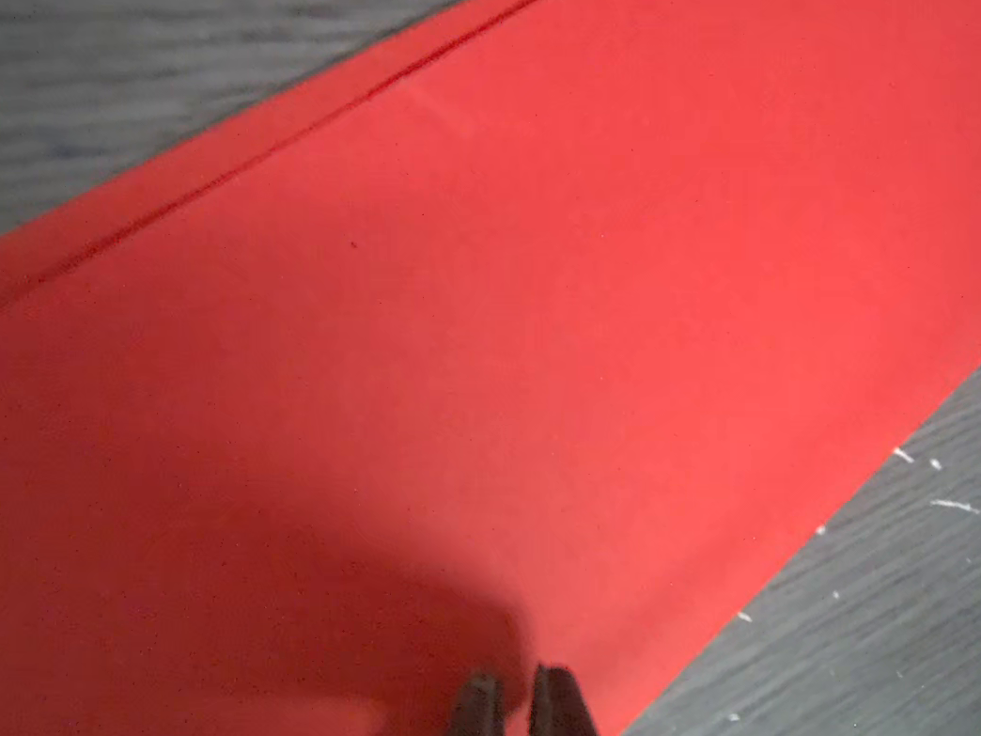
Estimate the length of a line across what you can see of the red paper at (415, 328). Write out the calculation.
Real span ≈ 10.5 cm
Edge pixels: (293, 89), (620, 729)
Span in the image = √((620 − 293)² + (729 − 89)²) = 719 px
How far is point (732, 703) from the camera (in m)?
0.12
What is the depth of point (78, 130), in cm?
6.5
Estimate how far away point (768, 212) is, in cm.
10.2
